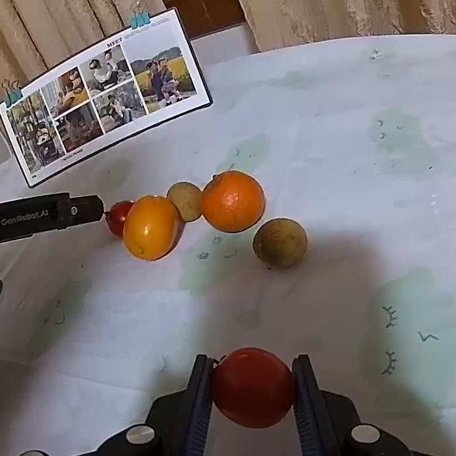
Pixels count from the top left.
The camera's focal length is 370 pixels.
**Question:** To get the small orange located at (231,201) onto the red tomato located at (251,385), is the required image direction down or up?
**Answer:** Down.

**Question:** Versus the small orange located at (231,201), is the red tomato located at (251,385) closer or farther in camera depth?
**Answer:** Closer.

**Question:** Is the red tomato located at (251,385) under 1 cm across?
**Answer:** No.

